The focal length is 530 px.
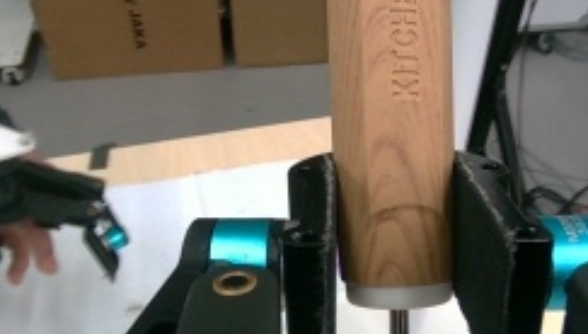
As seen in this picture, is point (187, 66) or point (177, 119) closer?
point (177, 119)

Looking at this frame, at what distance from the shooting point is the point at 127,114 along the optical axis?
186.4cm

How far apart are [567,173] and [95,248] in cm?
163.0

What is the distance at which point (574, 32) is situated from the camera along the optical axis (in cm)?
244.3

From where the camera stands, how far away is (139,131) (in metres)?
1.790

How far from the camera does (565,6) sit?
2302mm

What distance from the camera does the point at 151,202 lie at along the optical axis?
0.588 meters

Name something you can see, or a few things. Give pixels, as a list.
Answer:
- strainer [390, 71]

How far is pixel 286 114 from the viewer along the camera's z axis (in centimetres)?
187.8

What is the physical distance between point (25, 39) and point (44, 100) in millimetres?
308

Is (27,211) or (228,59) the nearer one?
(27,211)

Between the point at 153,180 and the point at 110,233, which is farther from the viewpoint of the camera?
the point at 153,180

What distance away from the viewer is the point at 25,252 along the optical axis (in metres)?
0.416

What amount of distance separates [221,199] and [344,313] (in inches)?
7.96

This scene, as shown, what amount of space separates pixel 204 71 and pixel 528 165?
1254 mm

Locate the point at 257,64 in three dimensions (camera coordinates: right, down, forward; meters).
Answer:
(-0.139, -0.406, 2.114)

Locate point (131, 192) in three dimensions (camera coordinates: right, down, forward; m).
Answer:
(-0.178, 0.029, 0.600)

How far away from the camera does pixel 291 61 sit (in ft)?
7.009
